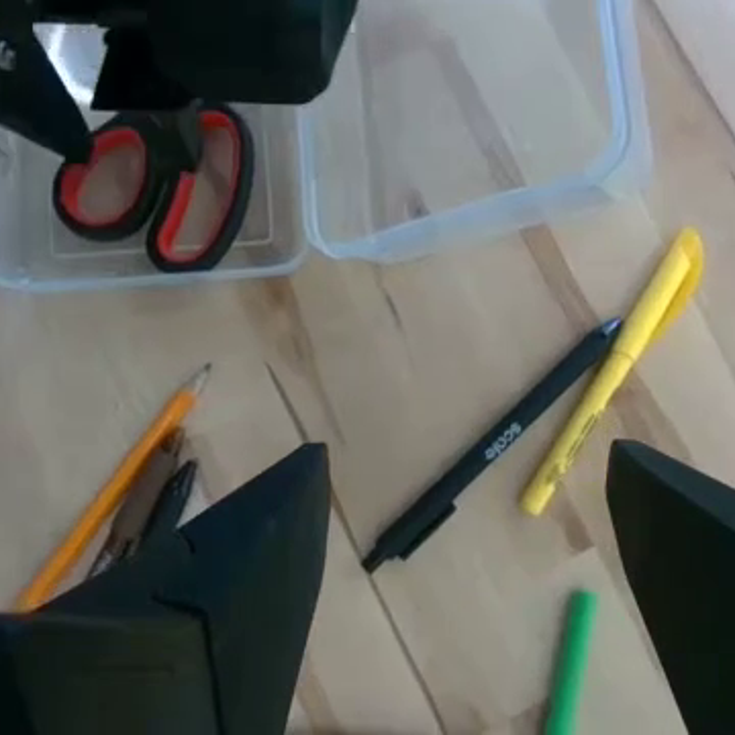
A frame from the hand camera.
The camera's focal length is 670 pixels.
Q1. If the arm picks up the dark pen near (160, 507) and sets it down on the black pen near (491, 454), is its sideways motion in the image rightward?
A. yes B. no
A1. A.

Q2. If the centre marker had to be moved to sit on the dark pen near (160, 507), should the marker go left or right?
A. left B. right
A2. A.

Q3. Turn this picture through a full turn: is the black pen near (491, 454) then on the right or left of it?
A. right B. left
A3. A.

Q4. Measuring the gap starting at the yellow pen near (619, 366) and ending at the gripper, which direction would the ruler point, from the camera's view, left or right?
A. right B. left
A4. B.

